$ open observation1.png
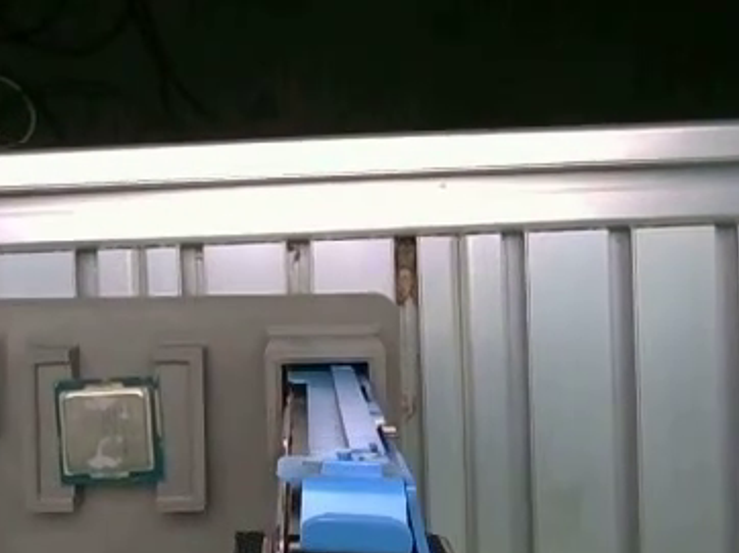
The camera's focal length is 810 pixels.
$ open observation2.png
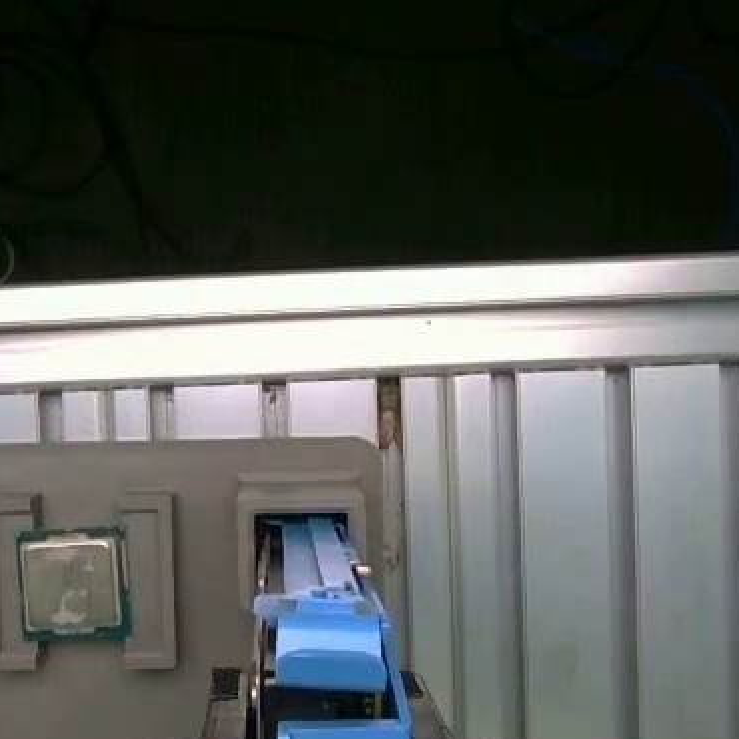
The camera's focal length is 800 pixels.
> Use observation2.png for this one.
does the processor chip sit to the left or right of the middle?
Left.
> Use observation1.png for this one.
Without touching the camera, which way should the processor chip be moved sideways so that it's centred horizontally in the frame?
Right.
